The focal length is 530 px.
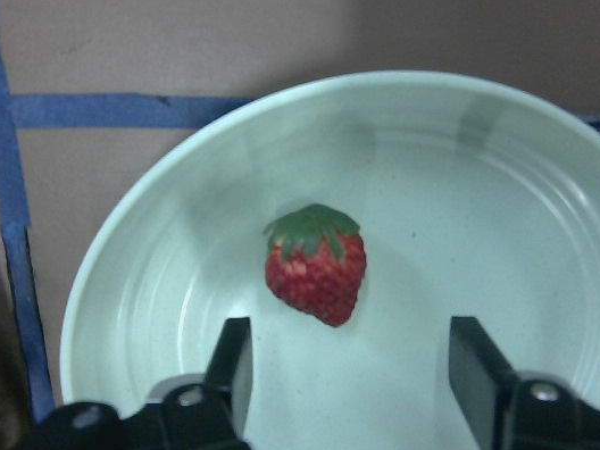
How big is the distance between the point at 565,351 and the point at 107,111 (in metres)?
0.171

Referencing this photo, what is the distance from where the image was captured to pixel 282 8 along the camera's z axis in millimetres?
149

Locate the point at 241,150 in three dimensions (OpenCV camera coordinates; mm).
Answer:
(-16, -21, 147)

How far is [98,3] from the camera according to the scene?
148 mm

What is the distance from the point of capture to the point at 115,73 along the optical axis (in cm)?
15.5

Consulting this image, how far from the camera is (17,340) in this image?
7.41 inches

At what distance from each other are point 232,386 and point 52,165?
9.6cm

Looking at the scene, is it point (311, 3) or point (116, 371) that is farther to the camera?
point (116, 371)

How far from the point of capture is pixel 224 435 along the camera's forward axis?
0.304 ft

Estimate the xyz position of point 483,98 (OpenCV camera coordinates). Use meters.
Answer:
(0.048, -0.033, 0.138)

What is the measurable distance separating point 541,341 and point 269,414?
0.326 ft

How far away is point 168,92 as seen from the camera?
0.157m

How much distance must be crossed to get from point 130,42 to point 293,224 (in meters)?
0.070

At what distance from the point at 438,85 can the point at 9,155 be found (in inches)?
5.03

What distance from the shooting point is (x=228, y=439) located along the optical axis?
91 millimetres

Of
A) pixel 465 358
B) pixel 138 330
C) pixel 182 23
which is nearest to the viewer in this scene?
pixel 465 358

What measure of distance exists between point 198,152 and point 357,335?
84 millimetres

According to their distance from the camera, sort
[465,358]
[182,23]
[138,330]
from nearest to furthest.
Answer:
[465,358] < [182,23] < [138,330]

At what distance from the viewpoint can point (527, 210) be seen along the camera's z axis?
0.537ft

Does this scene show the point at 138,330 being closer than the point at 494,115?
No

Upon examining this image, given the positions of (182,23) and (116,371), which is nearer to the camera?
(182,23)

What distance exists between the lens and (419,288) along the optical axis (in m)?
0.176

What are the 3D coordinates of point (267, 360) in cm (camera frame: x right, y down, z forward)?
(-1.1, 4.7, 18.4)
